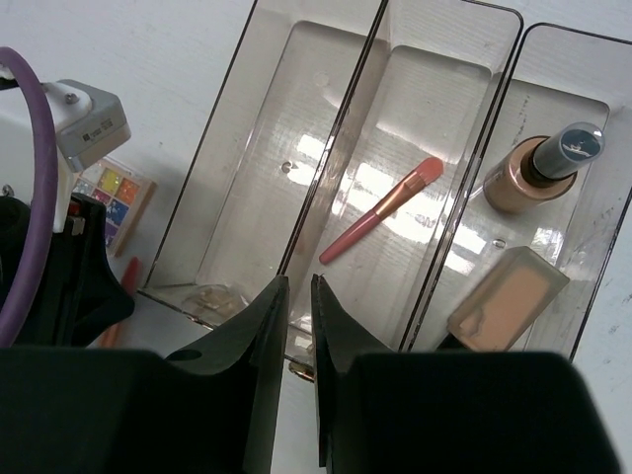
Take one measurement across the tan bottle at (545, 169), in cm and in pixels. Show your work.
True size ≈ 3.5 cm
Endpoints: (533, 138), (557, 196)
Size in pixels = √((557 − 533)² + (196 − 138)²) = 63 px
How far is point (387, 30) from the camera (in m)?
0.253
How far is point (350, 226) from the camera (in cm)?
28.0
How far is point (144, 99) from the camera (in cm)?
31.8
